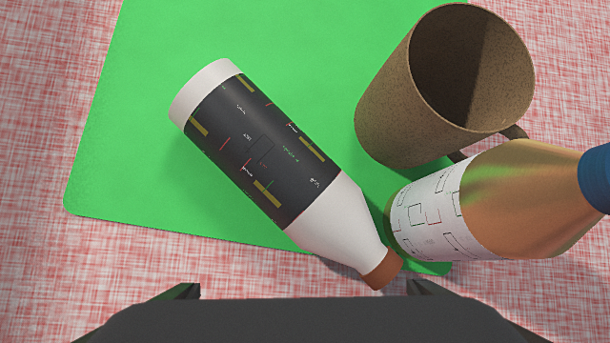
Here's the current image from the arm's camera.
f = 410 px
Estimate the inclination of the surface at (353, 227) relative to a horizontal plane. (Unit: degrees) Around 25 deg.
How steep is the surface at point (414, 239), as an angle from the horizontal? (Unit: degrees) Around 90 deg.
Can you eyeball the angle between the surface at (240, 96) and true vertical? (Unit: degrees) Around 74 deg.
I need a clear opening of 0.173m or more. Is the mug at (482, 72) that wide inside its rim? No.
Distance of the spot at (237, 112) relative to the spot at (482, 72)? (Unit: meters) Around 0.178m.
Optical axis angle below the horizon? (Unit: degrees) Around 73 deg.
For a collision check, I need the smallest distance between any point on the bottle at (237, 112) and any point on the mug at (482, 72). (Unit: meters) Around 0.037m.
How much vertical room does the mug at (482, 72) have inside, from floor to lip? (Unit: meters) Around 0.103m.
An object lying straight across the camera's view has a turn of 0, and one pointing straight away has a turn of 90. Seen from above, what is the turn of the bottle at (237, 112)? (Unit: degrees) Around 43 deg.
